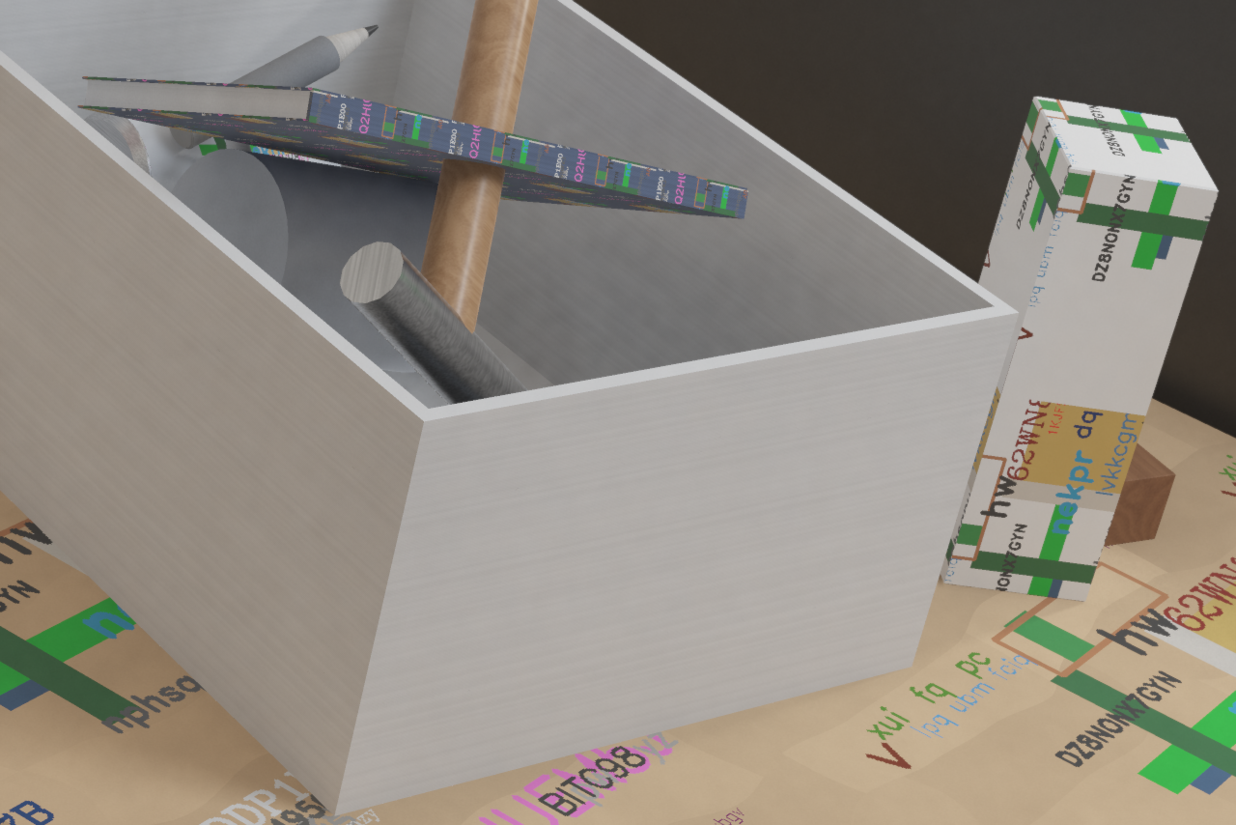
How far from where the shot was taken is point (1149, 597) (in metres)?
1.74

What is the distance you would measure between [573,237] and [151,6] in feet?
0.70

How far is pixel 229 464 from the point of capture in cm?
147.4

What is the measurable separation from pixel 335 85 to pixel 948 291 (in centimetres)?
37.1

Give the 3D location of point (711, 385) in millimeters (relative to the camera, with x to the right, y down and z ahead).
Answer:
(35, -10, 1467)

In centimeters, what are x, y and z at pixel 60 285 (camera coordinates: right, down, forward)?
(-22.0, -5.0, 154.8)

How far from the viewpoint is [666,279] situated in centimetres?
171.8

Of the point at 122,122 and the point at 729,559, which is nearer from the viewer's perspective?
the point at 729,559

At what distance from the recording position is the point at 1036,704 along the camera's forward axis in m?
1.64

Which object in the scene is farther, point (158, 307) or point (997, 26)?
point (997, 26)

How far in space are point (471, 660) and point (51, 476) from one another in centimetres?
21.7

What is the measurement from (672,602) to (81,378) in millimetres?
250

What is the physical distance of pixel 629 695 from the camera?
153.1 cm

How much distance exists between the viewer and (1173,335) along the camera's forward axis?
75.91 inches

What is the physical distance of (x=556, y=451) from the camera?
4.692 ft

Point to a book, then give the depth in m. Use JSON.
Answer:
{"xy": [407, 143], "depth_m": 1.497}

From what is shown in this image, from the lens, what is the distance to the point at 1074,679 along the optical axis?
5.463 ft

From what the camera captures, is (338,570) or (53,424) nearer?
(338,570)
